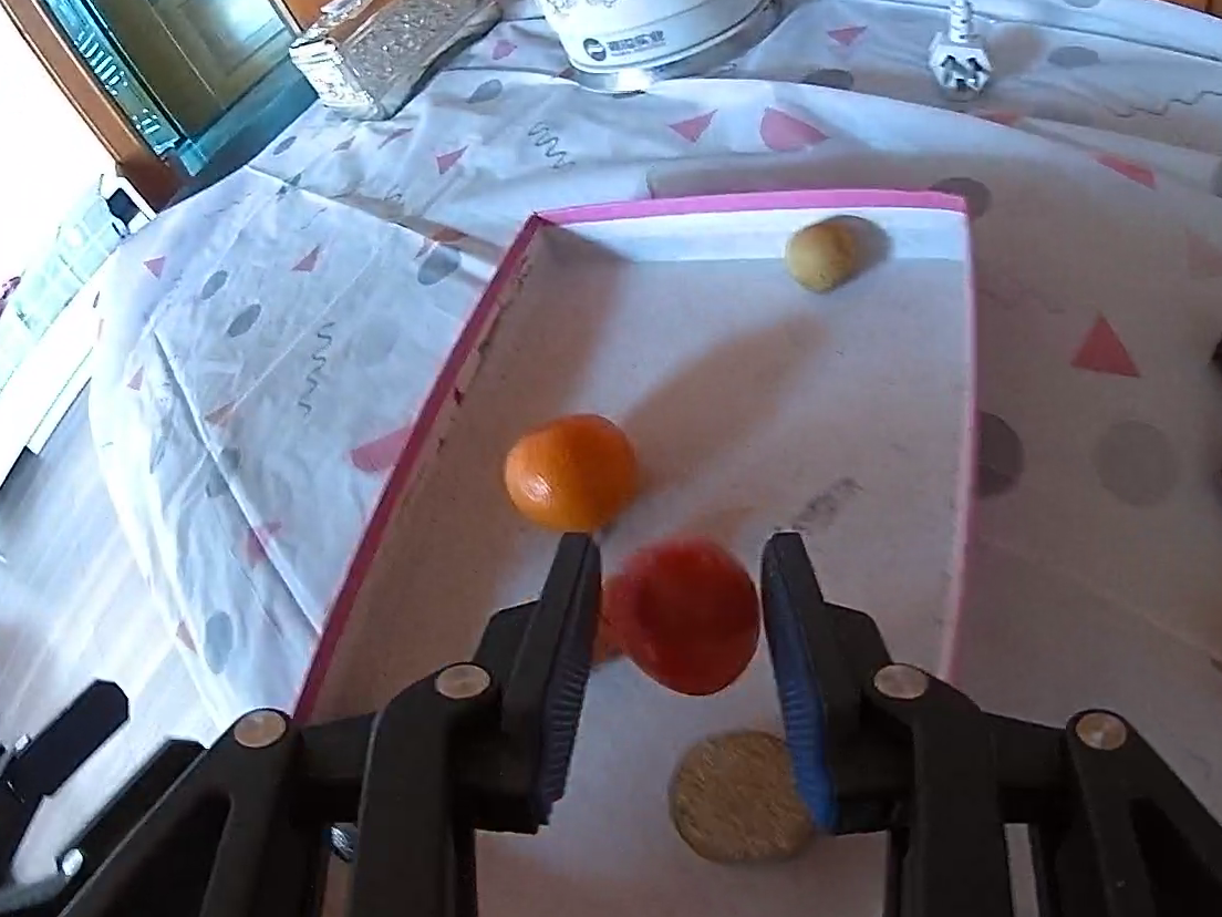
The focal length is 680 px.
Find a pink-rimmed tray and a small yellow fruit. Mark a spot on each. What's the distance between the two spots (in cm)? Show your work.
Pink-rimmed tray: at (770, 404), depth ~ 23.0 cm
Small yellow fruit: at (819, 255), depth ~ 24.1 cm
Offset across the image ~ 5.7 cm
Depth offset = 24.1 - 23.0 = 1.1 cm
Distance = sqrt(offset across the image**2 + depth offset**2) = sqrt(5.7**2 + 1.1**2) = 5.8 cm
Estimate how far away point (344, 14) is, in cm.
48.2
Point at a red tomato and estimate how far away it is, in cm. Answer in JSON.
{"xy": [684, 615], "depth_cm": 12.0}
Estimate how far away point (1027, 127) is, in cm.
25.8
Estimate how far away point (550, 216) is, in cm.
29.3
